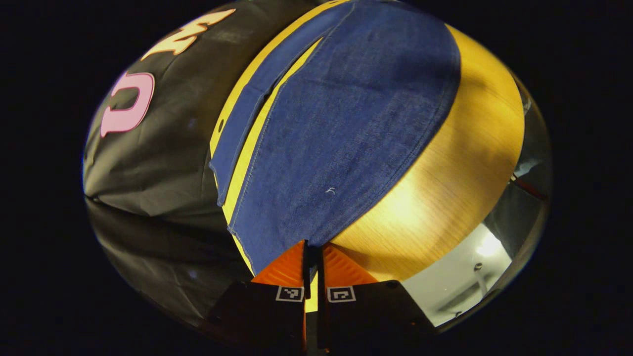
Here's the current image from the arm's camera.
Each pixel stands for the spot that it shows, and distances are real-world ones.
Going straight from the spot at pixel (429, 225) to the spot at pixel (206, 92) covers 63.5 cm.
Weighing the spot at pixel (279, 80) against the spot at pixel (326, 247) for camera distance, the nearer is the spot at pixel (326, 247).
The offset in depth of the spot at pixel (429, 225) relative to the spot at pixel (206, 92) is -27.8 cm.
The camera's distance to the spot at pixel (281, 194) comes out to 17.1 cm.
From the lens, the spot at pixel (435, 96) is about 6.6 cm away.
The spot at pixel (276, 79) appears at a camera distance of 21.0 cm.
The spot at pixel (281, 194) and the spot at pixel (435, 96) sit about 17.6 cm from each other.
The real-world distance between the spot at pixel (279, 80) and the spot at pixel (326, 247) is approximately 27.3 cm.
